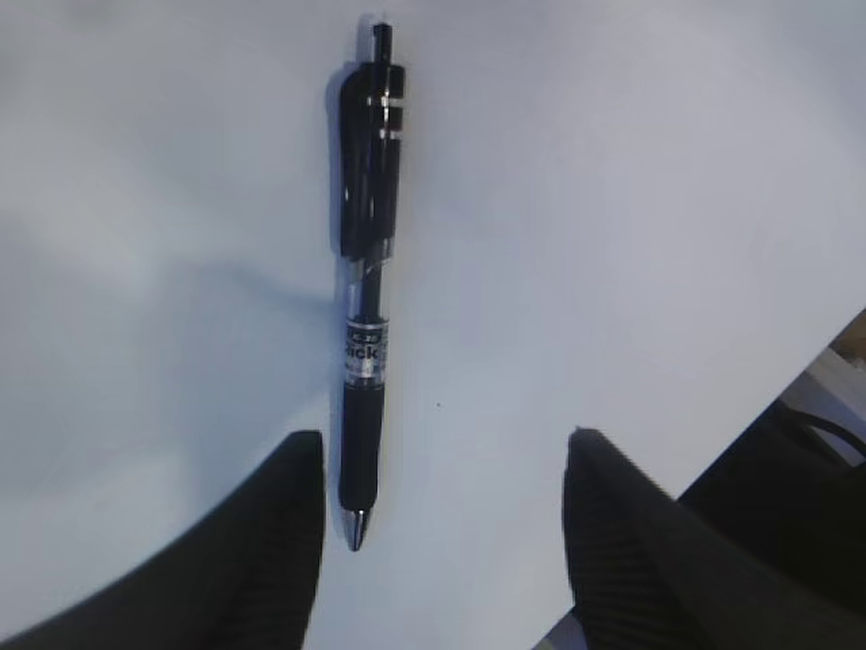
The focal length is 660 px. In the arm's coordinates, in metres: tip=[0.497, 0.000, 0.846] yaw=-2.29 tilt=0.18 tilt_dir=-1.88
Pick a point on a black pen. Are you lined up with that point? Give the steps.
Black pen: pixel (371, 94)
Going straight down, the gripper lands at: (401, 338)
Error right in the picture ≈ -0.008 m
Error up in the picture ≈ 0.066 m
Picture right, in the arm's axes = (cos(yaw), sin(yaw)) = (cos(-2.29), sin(-2.29)) = (-0.659, -0.752)
Picture up, in the arm's axes = (-sin(yaw), cos(yaw)) = (0.752, -0.659)
Move = error right × picture right + error up × picture up = -0.008 × (-0.659, -0.752) + 0.066 × (0.752, -0.659) = (0.055, -0.037) m
Goal = tip + move = (0.497, 0.000) + (0.055, -0.037) = (0.552, -0.037) m
Distance to move = √(0.055² + (-0.037)²) = 0.066 m
Lined up (within 0.02 m)? 0.066 ≥ 0.02, so no
